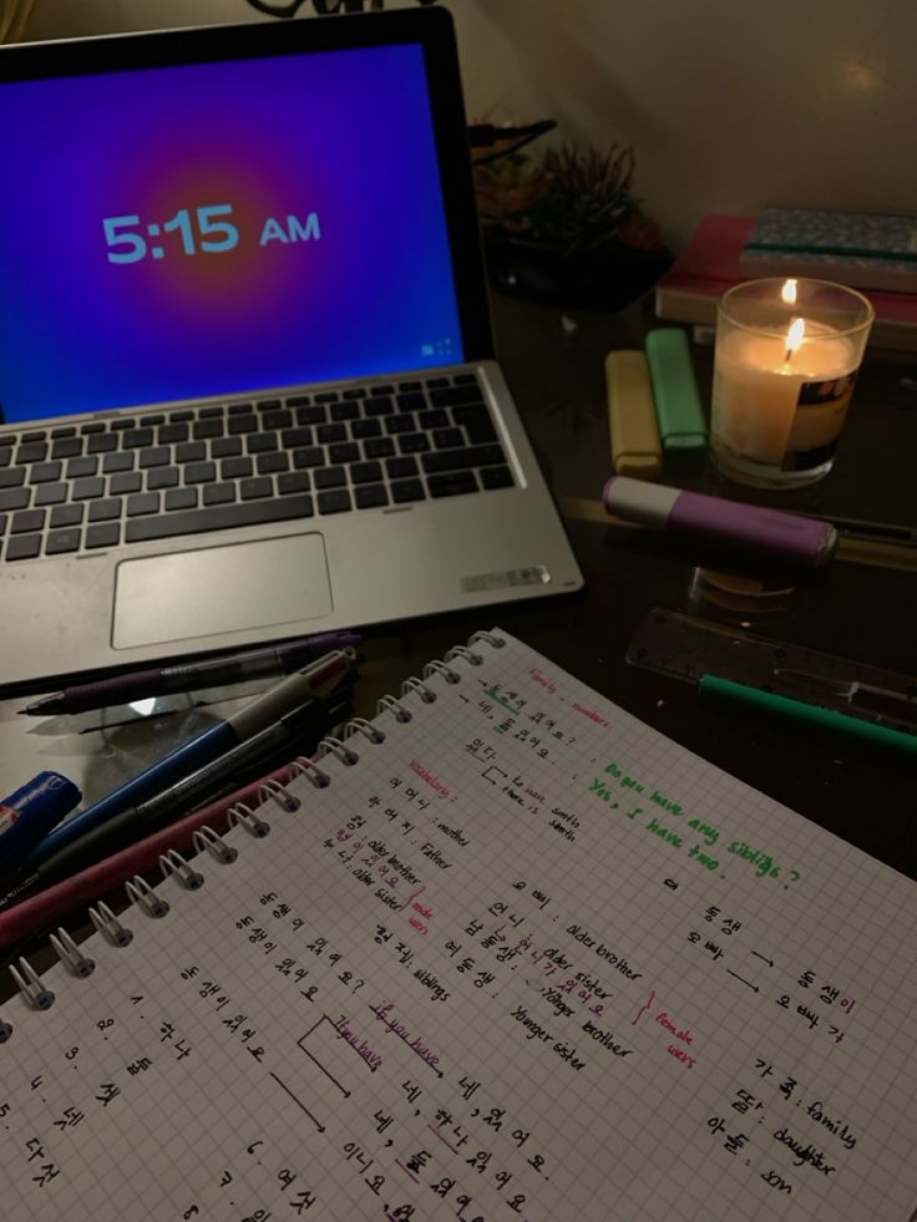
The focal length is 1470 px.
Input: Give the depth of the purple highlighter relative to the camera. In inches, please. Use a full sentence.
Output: The purple highlighter appears at a camera distance of 25.6 inches.
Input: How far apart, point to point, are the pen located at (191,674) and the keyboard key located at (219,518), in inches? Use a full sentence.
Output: The Euclidean distance from the pen located at (191,674) to the keyboard key located at (219,518) measures 3.9 inches.
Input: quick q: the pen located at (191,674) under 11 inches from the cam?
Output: no
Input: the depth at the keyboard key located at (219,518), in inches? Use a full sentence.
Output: The keyboard key located at (219,518) appears at a camera distance of 26.5 inches.
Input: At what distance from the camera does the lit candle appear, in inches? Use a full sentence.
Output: The camera sees the lit candle at a depth of 25.8 inches.
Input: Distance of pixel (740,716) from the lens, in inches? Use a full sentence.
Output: The camera's distance to pixel (740,716) comes out to 23.0 inches.
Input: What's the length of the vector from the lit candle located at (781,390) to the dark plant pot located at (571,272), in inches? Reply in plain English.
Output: Straight-line distance, the lit candle located at (781,390) to the dark plant pot located at (571,272): 8.4 inches.
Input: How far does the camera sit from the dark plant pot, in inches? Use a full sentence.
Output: As far as I can tell, the dark plant pot is 32.7 inches from the camera.
